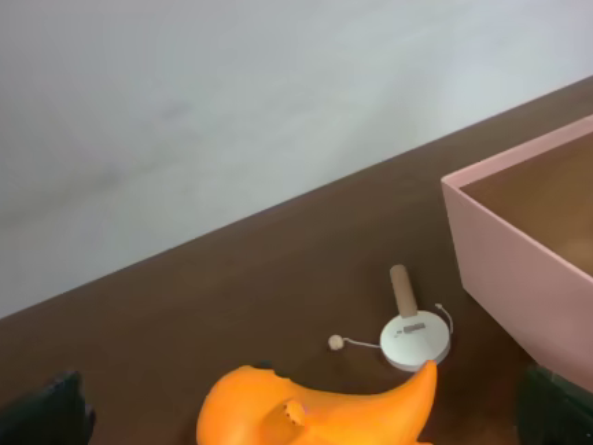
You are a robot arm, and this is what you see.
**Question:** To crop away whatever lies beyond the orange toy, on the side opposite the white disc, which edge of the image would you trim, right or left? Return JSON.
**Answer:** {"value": "left"}

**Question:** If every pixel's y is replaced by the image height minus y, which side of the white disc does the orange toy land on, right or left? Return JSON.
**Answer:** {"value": "left"}

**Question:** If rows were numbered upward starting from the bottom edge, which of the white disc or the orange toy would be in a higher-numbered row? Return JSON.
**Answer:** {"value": "the white disc"}

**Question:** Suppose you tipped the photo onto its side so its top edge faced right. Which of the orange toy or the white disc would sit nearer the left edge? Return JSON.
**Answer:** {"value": "the orange toy"}

